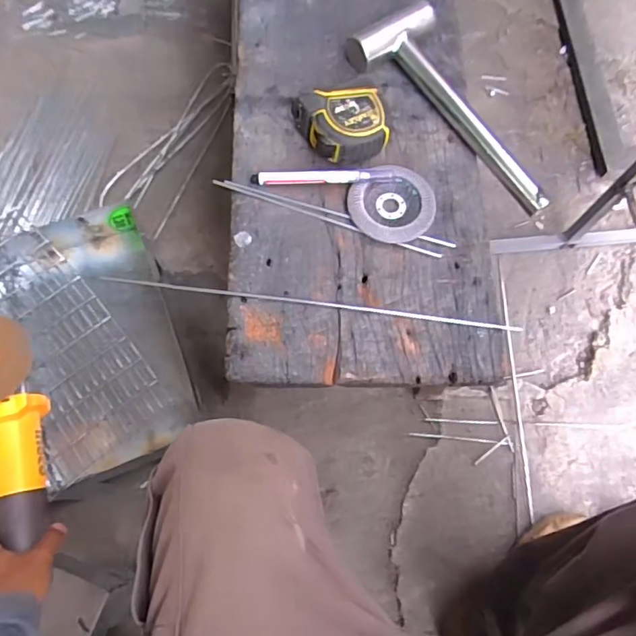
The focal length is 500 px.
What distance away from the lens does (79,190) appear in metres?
0.939

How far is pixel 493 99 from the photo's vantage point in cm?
103.8

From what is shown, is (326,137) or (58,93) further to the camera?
(58,93)

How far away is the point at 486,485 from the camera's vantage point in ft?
2.615

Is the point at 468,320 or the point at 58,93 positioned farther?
the point at 58,93

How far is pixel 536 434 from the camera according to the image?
821mm

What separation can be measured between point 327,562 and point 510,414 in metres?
0.580

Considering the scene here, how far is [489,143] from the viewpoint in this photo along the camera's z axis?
50.0cm

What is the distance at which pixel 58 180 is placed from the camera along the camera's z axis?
94.3cm

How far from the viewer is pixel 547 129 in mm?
1012

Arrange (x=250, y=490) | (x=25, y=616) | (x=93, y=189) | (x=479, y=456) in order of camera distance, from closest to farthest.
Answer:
(x=250, y=490) → (x=25, y=616) → (x=479, y=456) → (x=93, y=189)

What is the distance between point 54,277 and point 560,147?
948 millimetres

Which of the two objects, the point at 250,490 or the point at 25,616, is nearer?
the point at 250,490

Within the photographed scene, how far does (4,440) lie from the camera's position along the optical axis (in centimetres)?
56.0

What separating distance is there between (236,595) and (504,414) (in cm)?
63.3

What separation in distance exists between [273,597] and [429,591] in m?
0.518

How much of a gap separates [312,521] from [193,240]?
0.670m

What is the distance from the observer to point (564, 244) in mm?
911

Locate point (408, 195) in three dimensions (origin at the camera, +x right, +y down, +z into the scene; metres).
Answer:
(0.089, -0.120, 0.492)

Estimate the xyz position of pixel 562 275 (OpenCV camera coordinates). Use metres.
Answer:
(0.444, -0.077, 0.916)

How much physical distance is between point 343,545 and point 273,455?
478 mm

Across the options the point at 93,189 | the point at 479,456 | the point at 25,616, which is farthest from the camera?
the point at 93,189

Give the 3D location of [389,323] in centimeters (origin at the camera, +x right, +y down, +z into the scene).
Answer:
(6.4, 0.5, 45.1)
